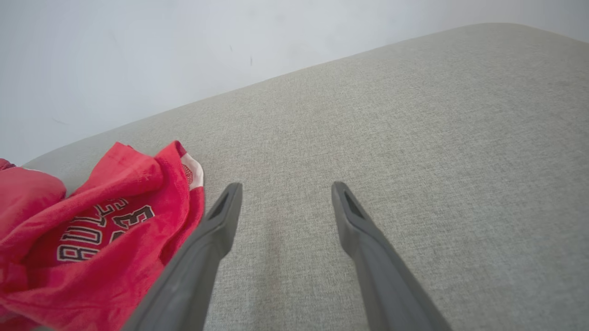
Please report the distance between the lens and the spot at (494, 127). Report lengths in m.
roughly 0.153 metres
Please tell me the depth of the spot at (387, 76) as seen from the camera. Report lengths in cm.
roughly 23.9 centimetres
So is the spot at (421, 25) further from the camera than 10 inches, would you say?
yes
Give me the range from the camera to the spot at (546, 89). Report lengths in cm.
roughly 16.9 centimetres
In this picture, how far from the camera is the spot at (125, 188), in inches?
roughly 6.2 inches
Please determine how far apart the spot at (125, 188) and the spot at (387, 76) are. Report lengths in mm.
roughly 258 millimetres
